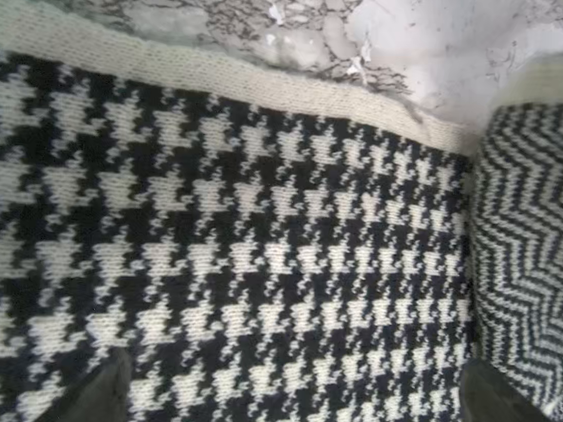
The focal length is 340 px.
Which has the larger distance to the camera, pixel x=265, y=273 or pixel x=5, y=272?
Pixel x=265, y=273.
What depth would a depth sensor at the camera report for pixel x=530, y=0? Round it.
24 cm.
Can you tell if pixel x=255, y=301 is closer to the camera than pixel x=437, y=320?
Yes.
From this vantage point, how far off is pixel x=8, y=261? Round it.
13 cm.
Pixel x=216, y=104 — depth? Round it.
15 cm.
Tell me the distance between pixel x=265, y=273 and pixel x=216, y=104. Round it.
8 cm.
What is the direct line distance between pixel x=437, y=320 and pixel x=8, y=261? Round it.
22 cm.
